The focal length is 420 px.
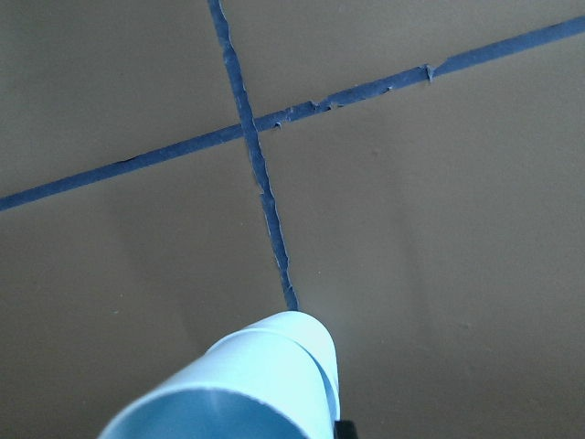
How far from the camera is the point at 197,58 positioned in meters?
0.30

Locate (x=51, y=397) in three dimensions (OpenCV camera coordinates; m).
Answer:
(-0.192, 0.142, 0.333)

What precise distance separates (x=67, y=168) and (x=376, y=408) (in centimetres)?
28.7

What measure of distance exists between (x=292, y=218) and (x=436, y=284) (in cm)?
10.6

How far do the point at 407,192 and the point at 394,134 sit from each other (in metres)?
0.04

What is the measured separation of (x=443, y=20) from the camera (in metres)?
0.27

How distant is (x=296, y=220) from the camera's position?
29.3 centimetres

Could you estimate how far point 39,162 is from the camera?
13.00 inches

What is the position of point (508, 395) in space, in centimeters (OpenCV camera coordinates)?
(13.8, 11.4, 27.0)

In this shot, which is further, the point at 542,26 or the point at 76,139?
the point at 76,139

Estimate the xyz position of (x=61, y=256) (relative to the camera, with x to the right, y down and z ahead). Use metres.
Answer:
(-0.180, 0.030, 0.328)

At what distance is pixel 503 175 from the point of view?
0.27m

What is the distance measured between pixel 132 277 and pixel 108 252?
2.7cm

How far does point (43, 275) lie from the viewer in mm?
332

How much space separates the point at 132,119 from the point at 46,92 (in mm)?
78

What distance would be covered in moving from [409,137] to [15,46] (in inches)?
12.32

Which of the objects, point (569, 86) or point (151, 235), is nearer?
point (569, 86)

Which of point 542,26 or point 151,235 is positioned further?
point 151,235

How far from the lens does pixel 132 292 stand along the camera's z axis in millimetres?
318

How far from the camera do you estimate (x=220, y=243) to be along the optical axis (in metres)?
0.30

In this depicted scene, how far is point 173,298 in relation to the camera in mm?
312
